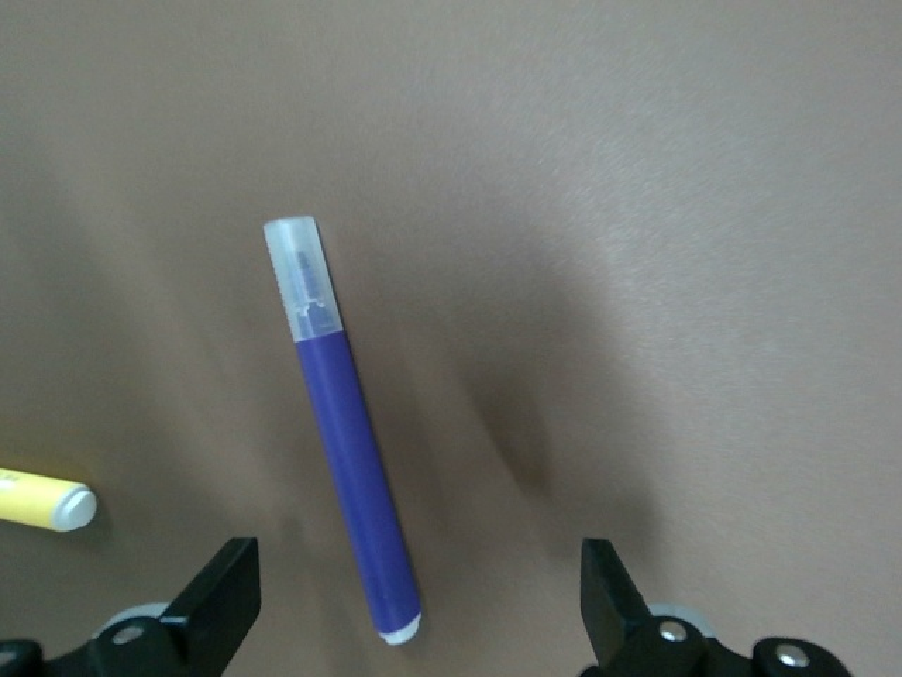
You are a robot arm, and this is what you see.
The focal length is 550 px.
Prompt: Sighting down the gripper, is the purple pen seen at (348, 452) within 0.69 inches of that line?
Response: Nope

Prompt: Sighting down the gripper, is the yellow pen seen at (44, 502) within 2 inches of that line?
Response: Nope

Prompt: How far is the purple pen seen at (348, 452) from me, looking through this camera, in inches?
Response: ~6.5 inches

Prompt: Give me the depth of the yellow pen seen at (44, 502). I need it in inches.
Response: ~7.1 inches

